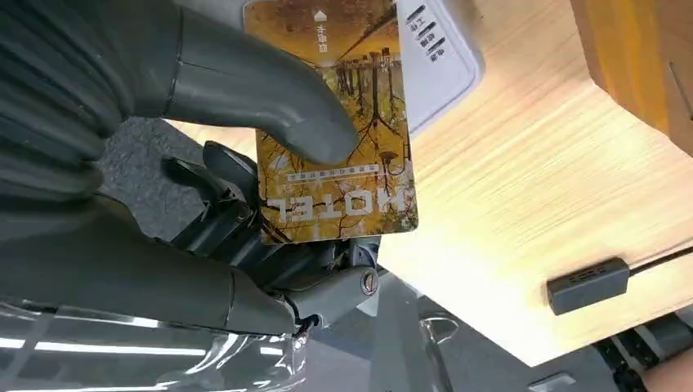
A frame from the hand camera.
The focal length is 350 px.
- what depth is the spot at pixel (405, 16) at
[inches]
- 6.8 inches
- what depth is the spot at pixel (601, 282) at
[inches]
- 14.8 inches
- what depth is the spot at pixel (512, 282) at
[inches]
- 15.1 inches
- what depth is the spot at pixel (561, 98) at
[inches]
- 9.2 inches
